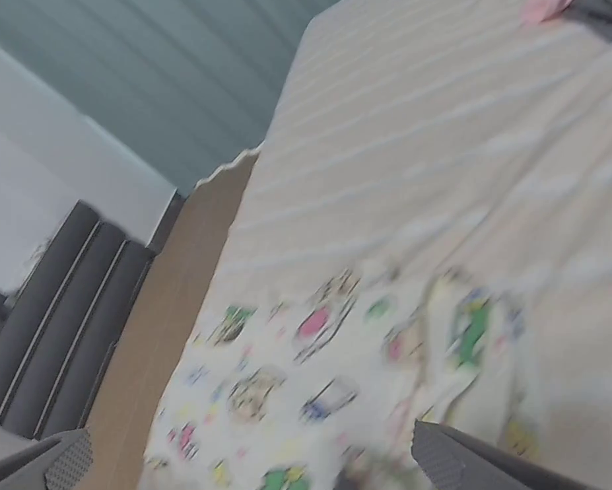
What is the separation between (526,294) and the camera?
0.702ft

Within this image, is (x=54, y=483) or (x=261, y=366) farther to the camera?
(x=261, y=366)

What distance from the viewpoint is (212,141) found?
186.8 cm

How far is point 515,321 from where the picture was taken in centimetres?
19.0

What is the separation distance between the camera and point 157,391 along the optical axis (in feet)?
3.703

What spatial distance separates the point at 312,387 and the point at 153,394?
116.5 cm

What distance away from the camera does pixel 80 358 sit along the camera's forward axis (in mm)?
1342

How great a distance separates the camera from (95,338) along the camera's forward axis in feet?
4.703

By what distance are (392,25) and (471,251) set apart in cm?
58.3

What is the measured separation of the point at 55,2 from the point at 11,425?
1.966 metres

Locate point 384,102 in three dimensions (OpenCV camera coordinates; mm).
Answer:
(117, -203, 476)

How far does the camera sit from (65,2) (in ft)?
3.824

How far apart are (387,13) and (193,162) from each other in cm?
155.6

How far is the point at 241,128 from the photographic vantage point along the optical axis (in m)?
1.799

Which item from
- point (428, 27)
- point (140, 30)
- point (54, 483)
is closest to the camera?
point (54, 483)

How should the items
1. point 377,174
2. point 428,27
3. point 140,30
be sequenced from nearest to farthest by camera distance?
point 377,174 → point 428,27 → point 140,30

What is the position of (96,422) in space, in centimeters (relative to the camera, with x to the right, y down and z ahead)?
(-95.0, 82.8, 127.0)

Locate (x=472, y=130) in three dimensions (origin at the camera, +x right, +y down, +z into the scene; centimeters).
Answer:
(17.3, -11.7, 33.5)

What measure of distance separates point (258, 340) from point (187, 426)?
3.87 inches

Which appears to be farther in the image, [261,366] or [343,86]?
[343,86]

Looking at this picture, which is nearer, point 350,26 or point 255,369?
point 255,369

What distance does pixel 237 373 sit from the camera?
0.906 feet

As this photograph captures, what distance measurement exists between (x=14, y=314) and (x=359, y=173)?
157.4 cm
